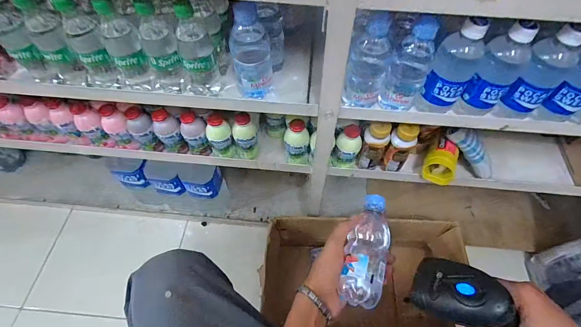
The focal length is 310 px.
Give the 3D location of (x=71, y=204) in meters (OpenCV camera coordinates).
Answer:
(-0.743, 0.138, 1.077)

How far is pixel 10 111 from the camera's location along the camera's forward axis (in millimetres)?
643

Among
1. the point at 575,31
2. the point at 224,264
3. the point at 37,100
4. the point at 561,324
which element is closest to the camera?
the point at 561,324

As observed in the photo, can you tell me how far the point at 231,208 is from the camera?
3.405 ft

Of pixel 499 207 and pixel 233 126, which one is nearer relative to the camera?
pixel 233 126

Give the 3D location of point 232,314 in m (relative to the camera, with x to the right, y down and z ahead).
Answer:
(-0.076, 0.198, 0.410)

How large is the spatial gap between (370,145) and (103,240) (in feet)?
3.215

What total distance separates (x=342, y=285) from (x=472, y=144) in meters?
0.425

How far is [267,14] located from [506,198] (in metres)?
1.025

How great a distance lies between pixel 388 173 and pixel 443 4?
1.278 feet

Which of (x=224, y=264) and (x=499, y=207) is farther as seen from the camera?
(x=224, y=264)

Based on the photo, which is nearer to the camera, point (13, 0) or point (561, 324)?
point (561, 324)

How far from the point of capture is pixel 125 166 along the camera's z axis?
0.852m

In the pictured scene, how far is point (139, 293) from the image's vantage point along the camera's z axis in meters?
0.425

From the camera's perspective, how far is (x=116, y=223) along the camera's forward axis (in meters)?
1.089

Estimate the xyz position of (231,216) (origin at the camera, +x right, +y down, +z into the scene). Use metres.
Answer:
(-0.195, 0.176, 1.039)

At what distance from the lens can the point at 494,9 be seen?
352mm

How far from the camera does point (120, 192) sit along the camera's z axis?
1.061m

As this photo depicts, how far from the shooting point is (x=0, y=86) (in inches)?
22.47

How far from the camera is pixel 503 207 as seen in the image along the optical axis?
3.438 ft

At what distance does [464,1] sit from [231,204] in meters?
0.858

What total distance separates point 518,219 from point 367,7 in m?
1.031

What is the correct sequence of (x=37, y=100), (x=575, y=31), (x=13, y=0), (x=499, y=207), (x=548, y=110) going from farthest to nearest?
(x=499, y=207) → (x=37, y=100) → (x=548, y=110) → (x=13, y=0) → (x=575, y=31)
